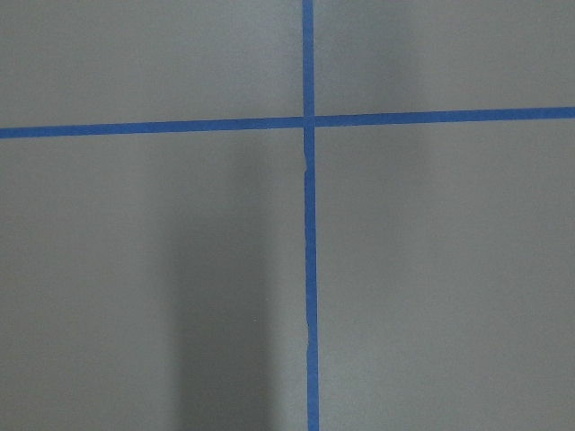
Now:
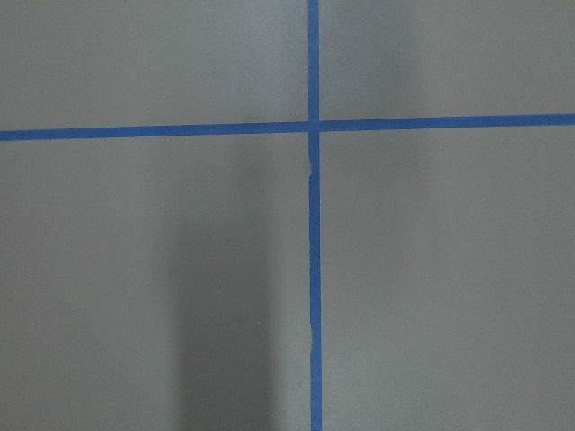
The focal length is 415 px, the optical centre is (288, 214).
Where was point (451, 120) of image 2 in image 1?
[448, 114]
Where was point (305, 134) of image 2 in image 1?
[301, 129]
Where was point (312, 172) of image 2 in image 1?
[307, 168]
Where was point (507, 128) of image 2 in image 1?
[504, 122]
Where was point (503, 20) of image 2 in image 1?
[501, 11]
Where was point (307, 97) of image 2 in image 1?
[302, 92]
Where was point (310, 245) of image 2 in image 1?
[306, 242]
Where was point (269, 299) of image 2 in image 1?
[266, 296]
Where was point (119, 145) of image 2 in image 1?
[113, 142]
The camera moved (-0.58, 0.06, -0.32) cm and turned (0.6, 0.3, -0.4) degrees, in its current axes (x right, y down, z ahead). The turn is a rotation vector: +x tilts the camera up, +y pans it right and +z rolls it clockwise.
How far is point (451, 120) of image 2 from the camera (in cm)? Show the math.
In image 1: (448, 114)
Lens distortion: small
With the camera's turn undone = (448, 114) rotated by (-0.6, -0.3, 0.4) degrees = (446, 120)
Shift in x = 446 - 451 = -5 px, too small to triangulate
Depth ~ 37.3 cm
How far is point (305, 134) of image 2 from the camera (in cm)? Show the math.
In image 1: (301, 129)
Lens distortion: small
With the camera's turn undone = (301, 129) rotated by (-0.6, -0.3, 0.4) degrees = (299, 134)
Shift in x = 299 - 305 = -6 px, too small to triangulate
Depth ~ 38.2 cm
